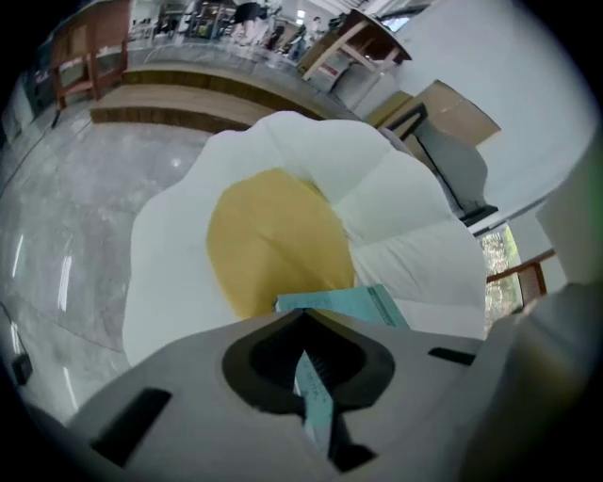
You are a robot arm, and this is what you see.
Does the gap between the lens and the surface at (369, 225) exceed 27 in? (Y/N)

N

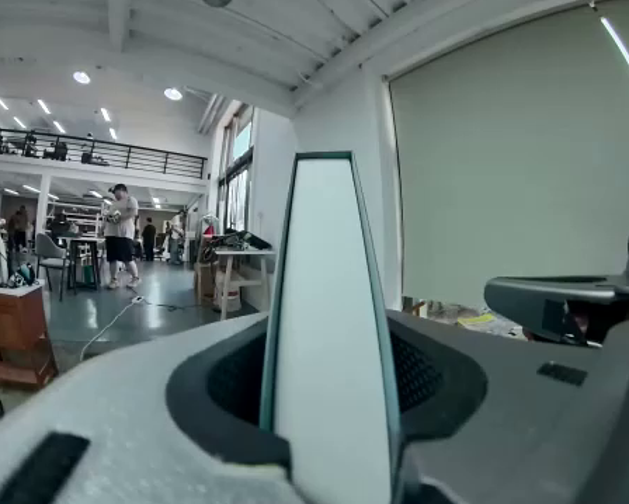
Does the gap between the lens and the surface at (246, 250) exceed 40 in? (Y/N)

Y

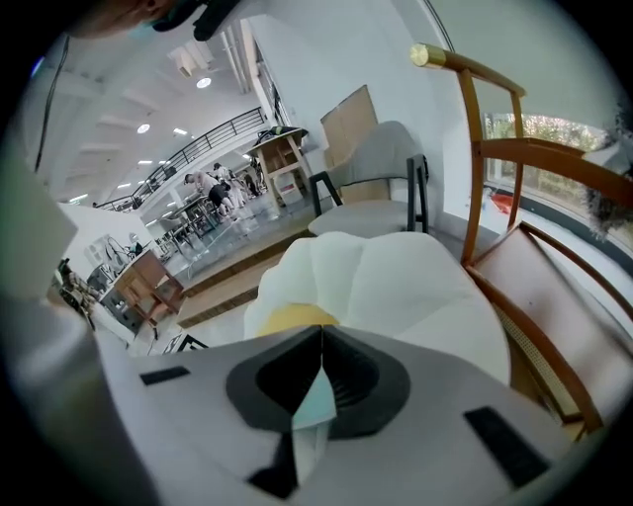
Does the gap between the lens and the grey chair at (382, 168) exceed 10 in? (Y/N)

Y

